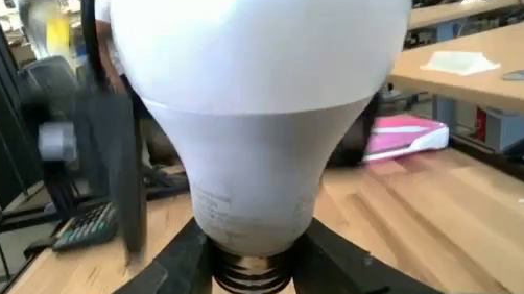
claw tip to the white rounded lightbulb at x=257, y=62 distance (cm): 7
